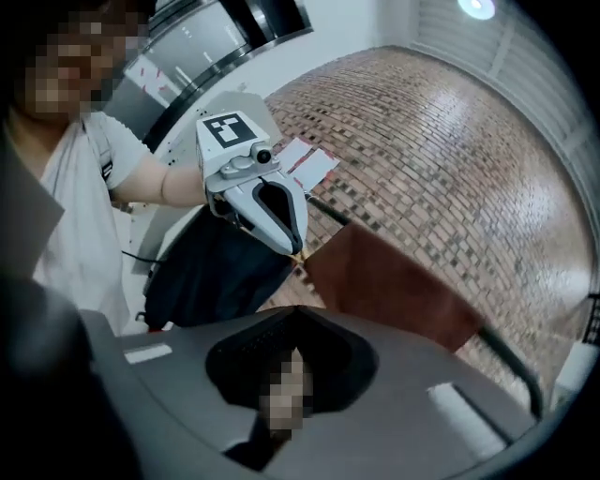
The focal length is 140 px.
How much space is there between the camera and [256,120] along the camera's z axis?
0.816m

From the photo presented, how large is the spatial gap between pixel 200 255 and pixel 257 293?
31.0cm

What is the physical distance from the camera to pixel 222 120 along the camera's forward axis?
131 mm

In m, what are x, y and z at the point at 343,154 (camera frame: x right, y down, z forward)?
(0.300, -0.560, 0.852)

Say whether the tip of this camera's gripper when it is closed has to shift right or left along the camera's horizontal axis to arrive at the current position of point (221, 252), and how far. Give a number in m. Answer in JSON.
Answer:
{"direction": "left", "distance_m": 0.247}

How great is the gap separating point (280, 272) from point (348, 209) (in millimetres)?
503

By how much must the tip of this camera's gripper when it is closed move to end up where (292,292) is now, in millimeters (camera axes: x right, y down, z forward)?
(-34, 270, 676)

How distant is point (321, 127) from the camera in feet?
3.158

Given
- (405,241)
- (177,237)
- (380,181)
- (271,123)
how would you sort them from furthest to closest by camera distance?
(271,123)
(380,181)
(405,241)
(177,237)

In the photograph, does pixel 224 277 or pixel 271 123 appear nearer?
pixel 224 277

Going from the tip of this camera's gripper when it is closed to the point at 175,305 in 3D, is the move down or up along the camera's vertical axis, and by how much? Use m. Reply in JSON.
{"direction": "down", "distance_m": 0.196}

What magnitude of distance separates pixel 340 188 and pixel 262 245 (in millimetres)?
586

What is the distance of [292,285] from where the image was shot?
2.588ft

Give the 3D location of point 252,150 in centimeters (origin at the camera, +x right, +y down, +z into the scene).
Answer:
(-5.4, -10.2, 14.6)

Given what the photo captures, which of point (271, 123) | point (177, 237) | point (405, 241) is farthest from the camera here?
point (271, 123)

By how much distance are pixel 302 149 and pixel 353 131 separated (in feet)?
1.350

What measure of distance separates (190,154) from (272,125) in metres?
0.669

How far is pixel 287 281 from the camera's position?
80.5 cm

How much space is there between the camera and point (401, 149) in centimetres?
73.1

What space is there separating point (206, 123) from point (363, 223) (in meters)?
0.765

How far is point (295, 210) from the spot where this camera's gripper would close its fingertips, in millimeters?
100

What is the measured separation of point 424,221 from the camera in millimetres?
620

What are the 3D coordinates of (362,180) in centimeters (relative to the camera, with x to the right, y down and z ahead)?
(38.1, -34.2, 77.8)

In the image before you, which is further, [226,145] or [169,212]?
[169,212]

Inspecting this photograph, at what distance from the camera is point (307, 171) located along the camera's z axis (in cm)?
90.7

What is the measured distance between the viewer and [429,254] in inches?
22.85

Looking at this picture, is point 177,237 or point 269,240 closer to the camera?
point 269,240
